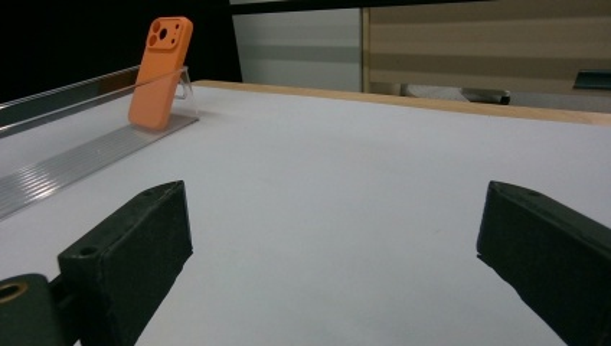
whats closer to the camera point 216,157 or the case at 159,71 Point 216,157, I think.
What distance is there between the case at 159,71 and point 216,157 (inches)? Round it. roughly 7 in
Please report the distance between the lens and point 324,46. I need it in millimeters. 1526 mm.
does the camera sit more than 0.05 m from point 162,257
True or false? true
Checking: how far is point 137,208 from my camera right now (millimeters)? 72 mm, roughly.
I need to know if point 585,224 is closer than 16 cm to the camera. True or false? true
